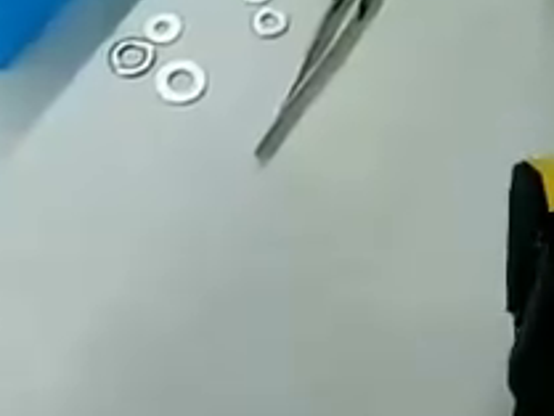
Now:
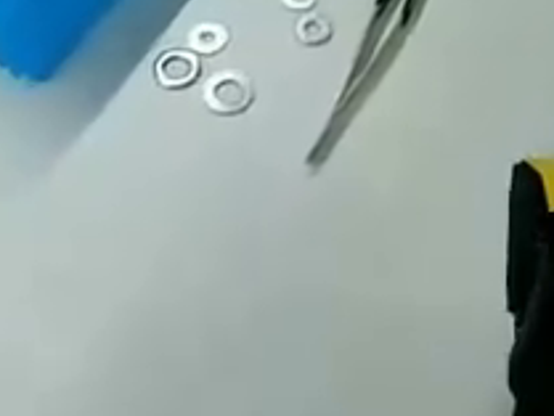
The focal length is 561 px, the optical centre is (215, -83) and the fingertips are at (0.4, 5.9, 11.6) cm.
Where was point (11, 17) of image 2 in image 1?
out of view
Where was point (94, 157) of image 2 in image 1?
[52, 146]
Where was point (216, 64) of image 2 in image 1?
[170, 54]
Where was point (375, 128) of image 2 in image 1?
[331, 122]
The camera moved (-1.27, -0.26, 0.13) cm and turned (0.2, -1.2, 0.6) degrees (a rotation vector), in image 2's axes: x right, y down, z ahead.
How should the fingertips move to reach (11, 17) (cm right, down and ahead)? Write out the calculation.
In image 1: out of view, so can't triangulate
Estimated depth: about 19.1 cm
Right of the camera: about -7.4 cm
Down from the camera: about 3.6 cm
Offset = (right, down, depth) - fingertips = (-7.4, 3.6, 19.1) - (0.4, 5.9, 11.6) = (-7.8, -2.3, 7.5) cm
Would closing now pinch that exact spot? no
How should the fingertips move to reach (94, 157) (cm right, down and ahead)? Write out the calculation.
In image 1: (52, 146)
Lens distortion: too large to triangulate
Estimated depth: about 19.6 cm
Right of the camera: about -4.6 cm
Down from the camera: about 9.2 cm
Offset = (right, down, depth) - fingertips = (-4.6, 9.2, 19.6) - (0.4, 5.9, 11.6) = (-5.0, 3.3, 8.0) cm
Would closing now pinch that exact spot? no
